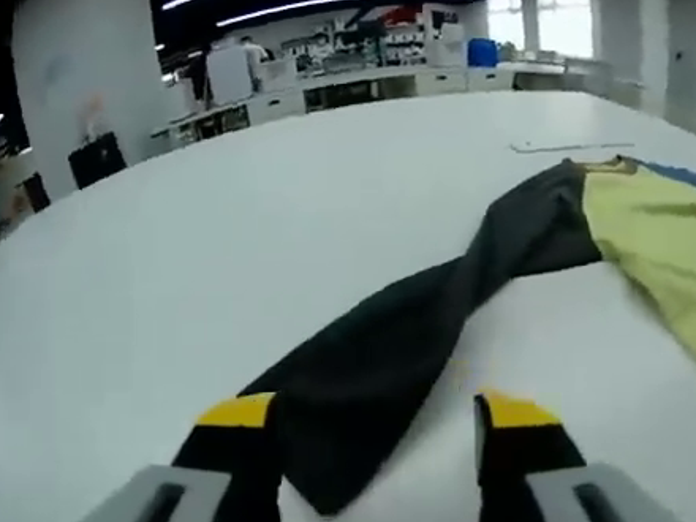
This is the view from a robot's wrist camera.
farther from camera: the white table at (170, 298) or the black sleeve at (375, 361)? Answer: the white table
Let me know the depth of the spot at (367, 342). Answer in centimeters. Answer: 19cm
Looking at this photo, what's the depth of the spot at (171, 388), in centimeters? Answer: 19cm
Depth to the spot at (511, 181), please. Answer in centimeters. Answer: 35cm
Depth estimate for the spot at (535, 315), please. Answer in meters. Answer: 0.19m
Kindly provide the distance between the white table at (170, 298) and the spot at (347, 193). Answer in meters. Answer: 0.23m
